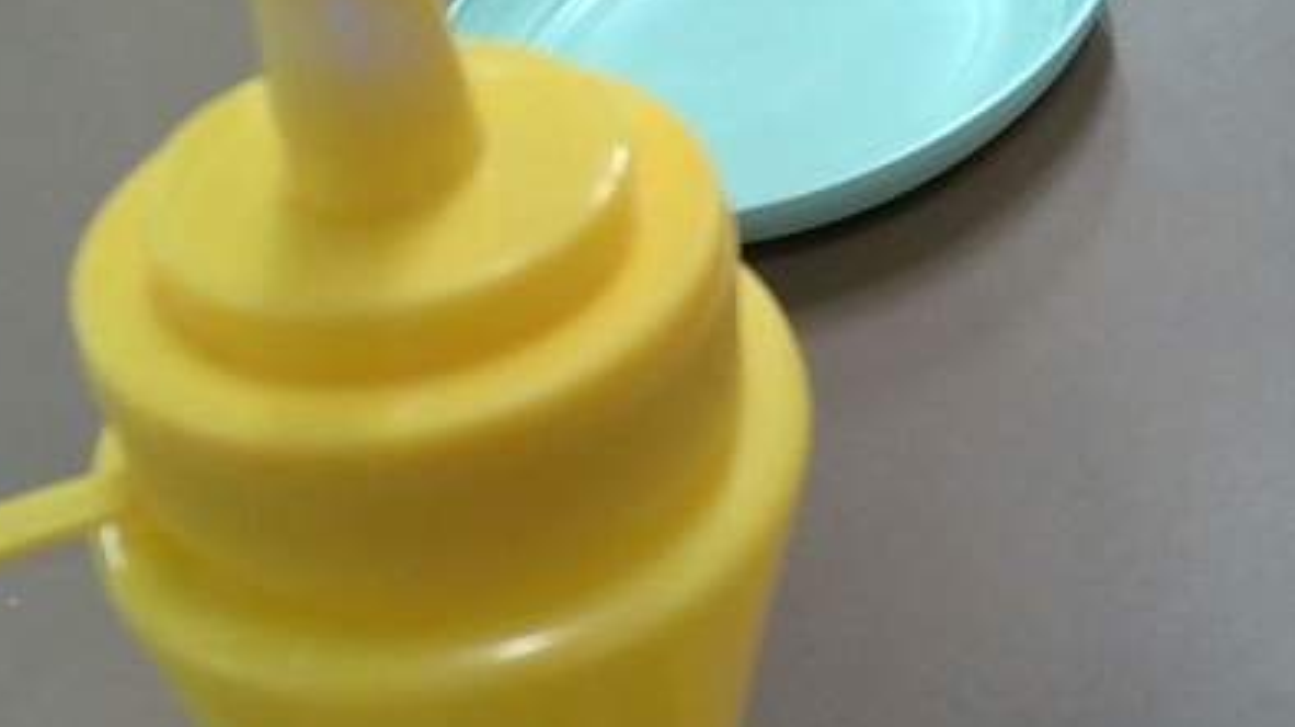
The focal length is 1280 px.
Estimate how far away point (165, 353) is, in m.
0.064
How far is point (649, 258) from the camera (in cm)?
6.6
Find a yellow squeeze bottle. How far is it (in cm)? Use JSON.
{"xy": [455, 389], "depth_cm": 6.2}
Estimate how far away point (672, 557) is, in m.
0.070
